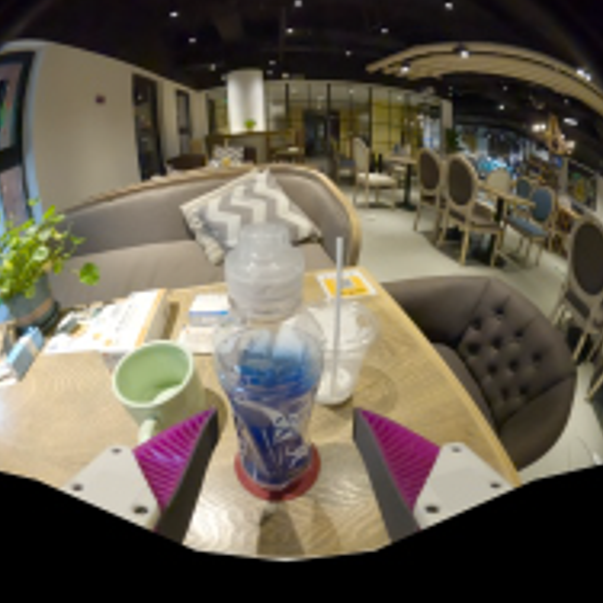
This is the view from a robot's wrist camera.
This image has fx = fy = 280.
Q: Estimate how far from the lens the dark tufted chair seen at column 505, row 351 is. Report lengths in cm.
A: 59.7
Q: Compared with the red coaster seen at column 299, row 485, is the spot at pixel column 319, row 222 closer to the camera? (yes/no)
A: No.
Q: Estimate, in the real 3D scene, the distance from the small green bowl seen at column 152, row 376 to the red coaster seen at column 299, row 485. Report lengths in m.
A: 0.220
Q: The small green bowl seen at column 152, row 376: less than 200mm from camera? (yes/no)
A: No.
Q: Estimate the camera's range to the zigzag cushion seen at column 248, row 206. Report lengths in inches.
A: 45.2
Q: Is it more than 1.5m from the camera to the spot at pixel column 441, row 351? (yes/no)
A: No.
